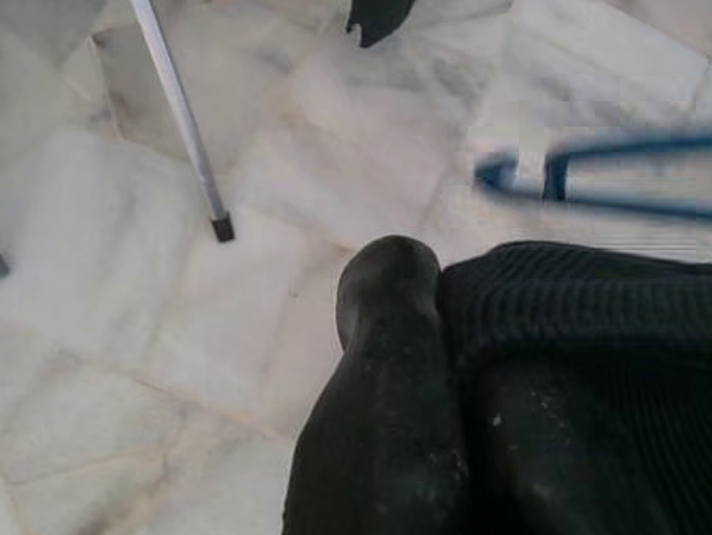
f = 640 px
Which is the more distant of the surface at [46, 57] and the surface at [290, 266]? the surface at [46, 57]
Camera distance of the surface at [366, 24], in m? 0.831 m
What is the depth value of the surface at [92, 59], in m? 0.960 m
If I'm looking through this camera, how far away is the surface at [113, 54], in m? 0.963 m
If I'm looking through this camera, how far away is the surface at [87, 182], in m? 0.883 m
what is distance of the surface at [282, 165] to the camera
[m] 0.887 m
